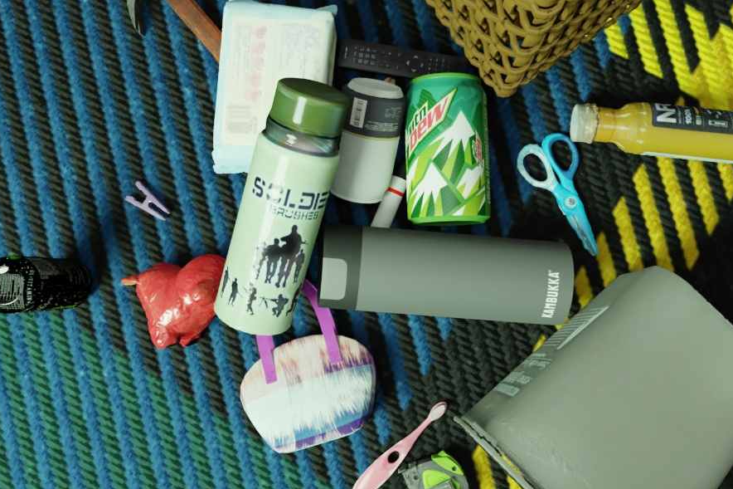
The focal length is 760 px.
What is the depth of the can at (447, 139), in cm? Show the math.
Edges: (445, 72), (449, 225)
Physical span across the view ~ 15.3 cm
Span in the image = sqrt((449 - 445)**2 + (225 - 72)**2) = 153 px
Depth = focal length * physical span / span in the image = 760 * 15.3 / 153 = 76.0 cm
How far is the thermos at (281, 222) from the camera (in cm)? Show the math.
Edges: (316, 81), (245, 333)
Physical span across the view ~ 23.9 cm
Span in the image = sqrt((316 - 245)**2 + (333 - 81)**2) = 262 px
Depth = focal length * physical span / span in the image = 760 * 23.9 / 262 = 69.3 cm
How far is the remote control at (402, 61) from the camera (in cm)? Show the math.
Edges: (337, 51), (469, 72)
Physical span across the view ~ 14.2 cm
Span in the image = sqrt((469 - 337)**2 + (72 - 51)**2) = 134 px
Depth = focal length * physical span / span in the image = 760 * 14.2 / 134 = 80.5 cm
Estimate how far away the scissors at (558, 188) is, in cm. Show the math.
Edges: (517, 156), (598, 251)
Physical span across the view ~ 13.0 cm
Span in the image = sqrt((598 - 517)**2 + (251 - 156)**2) = 125 px
Depth = focal length * physical span / span in the image = 760 * 13.0 / 125 = 79.0 cm
